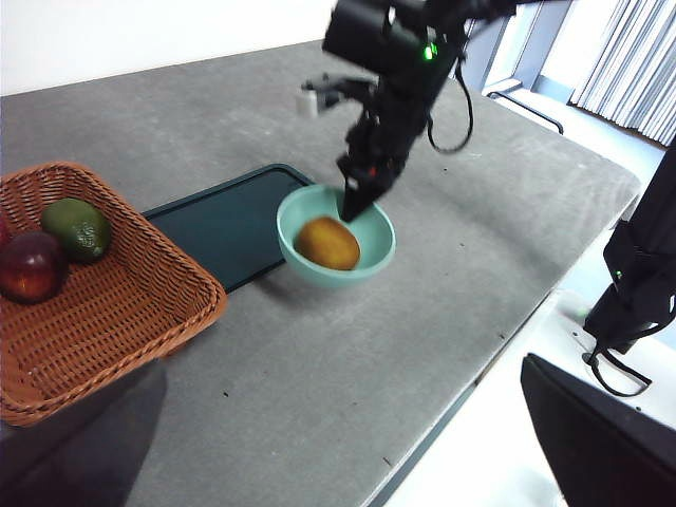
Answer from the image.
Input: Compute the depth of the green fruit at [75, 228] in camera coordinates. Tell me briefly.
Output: Depth: 0.480 m.
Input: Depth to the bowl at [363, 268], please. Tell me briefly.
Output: The bowl at [363, 268] sits about 0.517 m away.
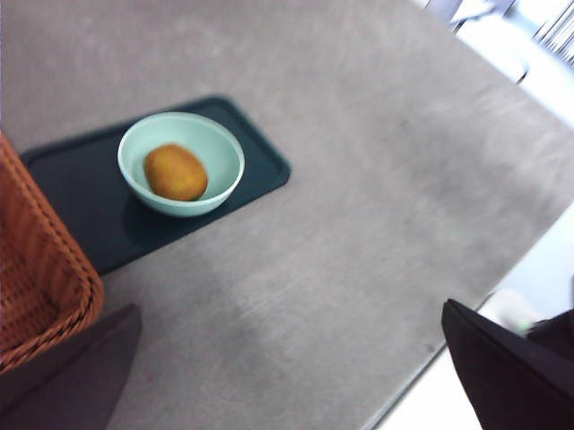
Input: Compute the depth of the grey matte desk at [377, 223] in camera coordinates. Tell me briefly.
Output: Depth: 0.509 m.
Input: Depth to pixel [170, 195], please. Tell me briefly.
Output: Pixel [170, 195] sits about 0.407 m away.
